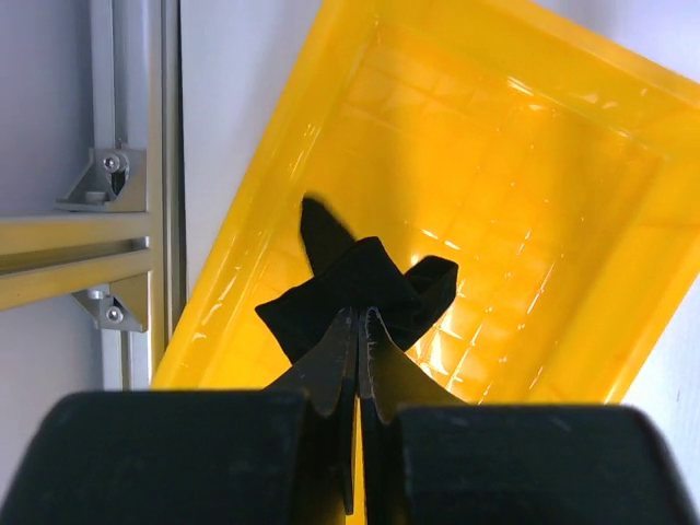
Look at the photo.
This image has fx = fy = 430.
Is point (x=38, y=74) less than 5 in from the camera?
nope

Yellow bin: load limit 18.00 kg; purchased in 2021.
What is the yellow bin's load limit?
The yellow bin's load limit is 18.00 kg.

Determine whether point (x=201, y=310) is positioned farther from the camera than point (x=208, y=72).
nope

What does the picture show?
A black gripper is over a yellow plastic bin with a piece of black fabric in it, next to a metal frame.

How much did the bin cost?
Can't tell from the photo.

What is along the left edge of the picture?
It is a metal frame made of bars joined with corner brackets.

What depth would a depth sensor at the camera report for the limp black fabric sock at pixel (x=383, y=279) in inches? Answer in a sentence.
The camera sees the limp black fabric sock at pixel (x=383, y=279) at a depth of 6.8 in.

